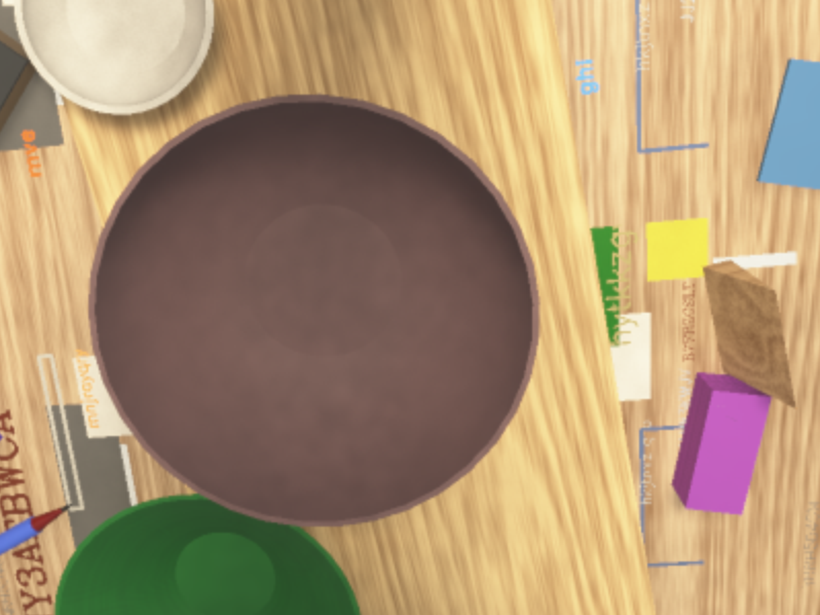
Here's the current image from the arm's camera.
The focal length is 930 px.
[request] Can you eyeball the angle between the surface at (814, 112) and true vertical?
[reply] 90°
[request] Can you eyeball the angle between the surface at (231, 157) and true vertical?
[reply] 35°
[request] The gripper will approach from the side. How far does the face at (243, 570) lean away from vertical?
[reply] 90°
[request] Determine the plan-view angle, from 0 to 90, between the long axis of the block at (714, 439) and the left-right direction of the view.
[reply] 83°
